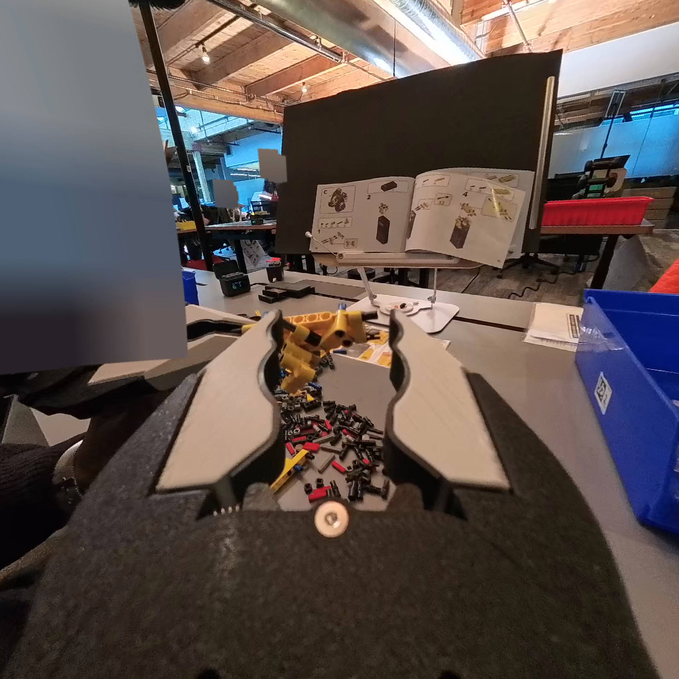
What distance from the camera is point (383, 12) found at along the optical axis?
134.44 inches

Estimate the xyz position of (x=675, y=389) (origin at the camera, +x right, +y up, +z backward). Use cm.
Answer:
(40.8, -6.0, -34.6)

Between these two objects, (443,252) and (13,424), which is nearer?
(443,252)

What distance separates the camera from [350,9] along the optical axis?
3132mm

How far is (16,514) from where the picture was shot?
227mm

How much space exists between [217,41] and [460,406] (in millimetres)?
6902

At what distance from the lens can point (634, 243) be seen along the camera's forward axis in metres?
1.618

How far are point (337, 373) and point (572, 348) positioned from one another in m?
0.370

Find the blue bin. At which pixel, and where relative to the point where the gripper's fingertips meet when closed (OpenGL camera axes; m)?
[635,396], offset (0.236, -0.060, -0.074)

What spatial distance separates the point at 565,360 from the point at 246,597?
51.0 cm

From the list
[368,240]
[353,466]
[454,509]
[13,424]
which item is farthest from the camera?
[13,424]

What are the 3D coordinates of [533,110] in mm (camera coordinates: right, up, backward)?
(285, 336, -419)

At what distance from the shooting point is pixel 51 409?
0.163 m

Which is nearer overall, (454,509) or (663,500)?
(454,509)

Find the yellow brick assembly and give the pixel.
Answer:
(312, 345)

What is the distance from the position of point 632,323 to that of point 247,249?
12.673 ft

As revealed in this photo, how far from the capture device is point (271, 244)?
3.579 m

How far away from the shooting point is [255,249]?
12.511 ft

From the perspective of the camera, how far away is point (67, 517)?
237mm
